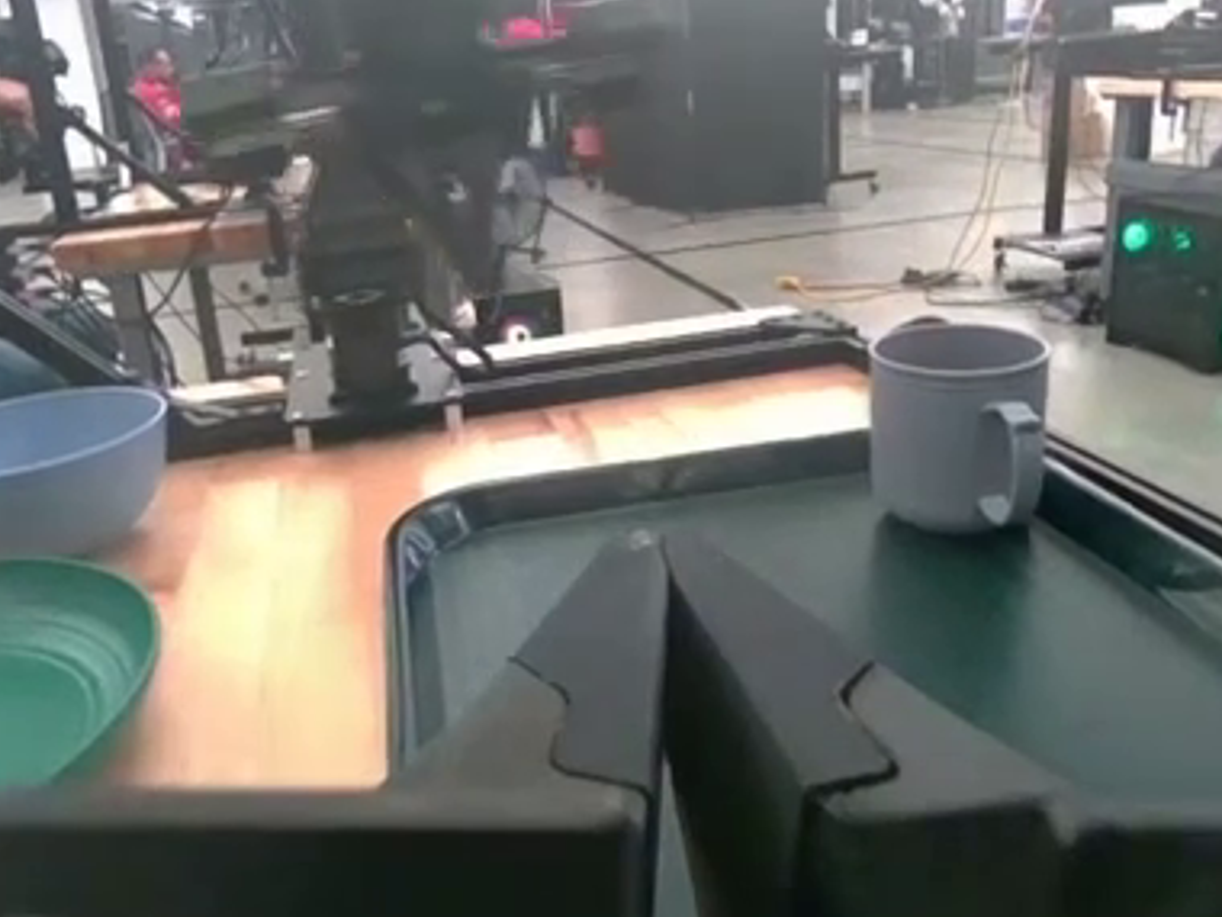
For a 5 centimeters opening, is the grey mug narrow enough?

No.

How far do you reckon the blue bowl located at (27, 477) is from the grey mug located at (956, 378), in cm?

47.6 centimeters.

i need the depth for the blue bowl
Answer in cm.

53.3 centimeters.

